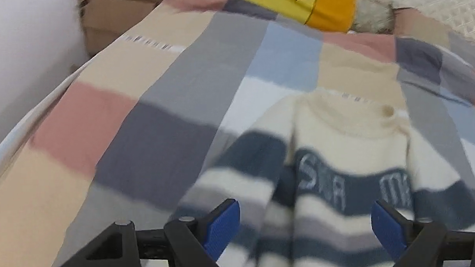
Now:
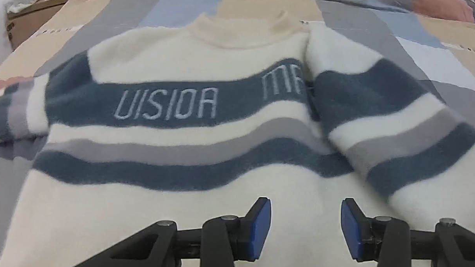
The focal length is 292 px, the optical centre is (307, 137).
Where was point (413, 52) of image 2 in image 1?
[470, 156]
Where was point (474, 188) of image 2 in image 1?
out of view
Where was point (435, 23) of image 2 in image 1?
out of view
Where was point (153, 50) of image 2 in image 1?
[275, 117]
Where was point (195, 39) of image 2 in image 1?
[312, 115]
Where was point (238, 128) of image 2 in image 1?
[360, 224]
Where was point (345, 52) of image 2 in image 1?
[435, 168]
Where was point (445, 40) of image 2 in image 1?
out of view
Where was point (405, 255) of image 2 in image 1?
on the gripper
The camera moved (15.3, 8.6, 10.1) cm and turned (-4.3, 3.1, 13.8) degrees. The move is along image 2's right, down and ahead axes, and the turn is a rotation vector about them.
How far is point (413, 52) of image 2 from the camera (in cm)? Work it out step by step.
Match in image 1: (470, 156)
Lens distortion: too large to triangulate
Estimated depth ≈ 58.5 cm
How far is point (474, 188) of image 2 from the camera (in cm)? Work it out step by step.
Match in image 1: out of view, so can't triangulate
Estimated depth ≈ 22.6 cm
